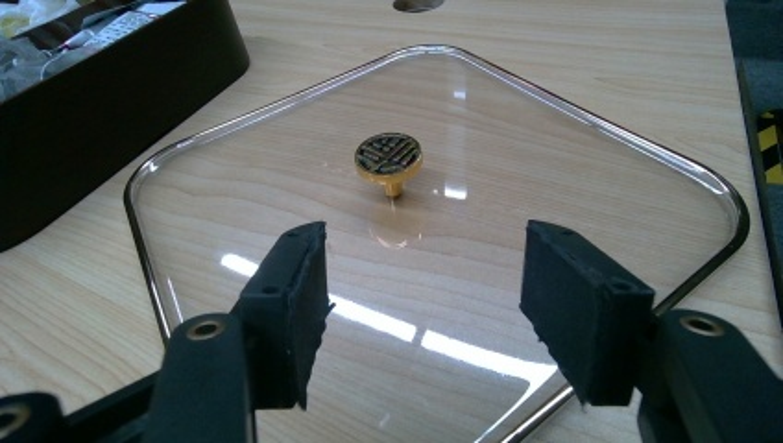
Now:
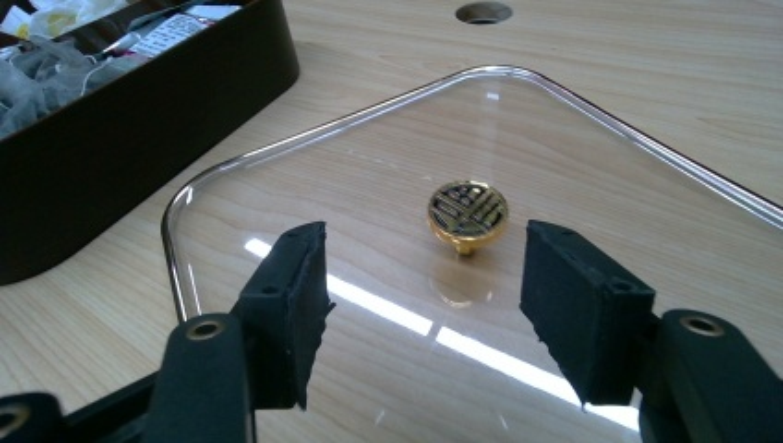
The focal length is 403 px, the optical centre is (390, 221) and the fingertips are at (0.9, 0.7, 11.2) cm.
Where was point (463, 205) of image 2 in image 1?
[384, 151]
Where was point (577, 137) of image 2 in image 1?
[493, 99]
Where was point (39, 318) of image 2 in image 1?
[14, 284]
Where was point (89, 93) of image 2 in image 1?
[46, 79]
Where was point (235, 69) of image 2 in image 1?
[187, 56]
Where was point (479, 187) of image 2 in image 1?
[398, 137]
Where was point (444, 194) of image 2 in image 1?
[369, 144]
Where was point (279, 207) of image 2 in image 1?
[233, 175]
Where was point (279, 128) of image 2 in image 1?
[231, 111]
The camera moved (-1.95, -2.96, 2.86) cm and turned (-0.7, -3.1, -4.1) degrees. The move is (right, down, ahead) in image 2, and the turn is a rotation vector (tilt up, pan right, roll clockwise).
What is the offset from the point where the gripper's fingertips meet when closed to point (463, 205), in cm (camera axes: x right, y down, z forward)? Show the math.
In image 1: (384, 151)
Lens distortion: small
Corrected for the turn = (384, 151) rotated by (0.7, 3.1, 4.1) degrees = (411, 146)
Disparity in y = 146 - 205 = -59 px
Pixels from centre = 146 - 221 = -75 px
Depth = (focal length * move down - pixels from centre * move ahead) / disparity = (403 * (-2.96) - (-75) * 2.86) / (-59) = (-1192.88 - (-214.5)) / (-59) = -978.38 / (-59) = 16.6 cm
Right of the camera = (x - centre x) * depth / focal length = (463 - 390) * 16.6 / 403 = 3.0 cm
Down from the camera = (y - centre y) * depth / focal length = (205 - 221) * 16.6 / 403 = -0.7 cm
From the fingertips = (right, down, depth) - fingertips = (3.0, -0.7, 16.6) - (0.9, 0.7, 11.2) = (2.1, -1.4, 5.4) cm
Would the fingertips close on that exact spot? no
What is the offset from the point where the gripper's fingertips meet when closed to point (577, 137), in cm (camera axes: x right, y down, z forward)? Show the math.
In image 1: (493, 99)
Lens distortion: small
Corrected for the turn = (493, 99) rotated by (0.7, 3.1, 4.1) degrees = (526, 100)
Disparity in x = 526 - 577 = -51 px
Pixels from centre = 526 - 390 = 136 px
Depth = (focal length * move right - pixels from centre * move ahead) / disparity = (403 * (-1.95) - 136 * 2.86) / (-51) = (-785.85 - 388.96) / (-51) = -1174.81 / (-51) = 23.0 cm
Right of the camera = (x - centre x) * depth / focal length = (577 - 390) * 23.0 / 403 = 10.7 cm
Down from the camera = (y - centre y) * depth / focal length = (137 - 221) * 23.0 / 403 = -4.8 cm
From the fingertips = (right, down, depth) - fingertips = (10.7, -4.8, 23.0) - (0.9, 0.7, 11.2) = (9.8, -5.5, 11.8) cm
Would the fingertips close on that exact spot? no
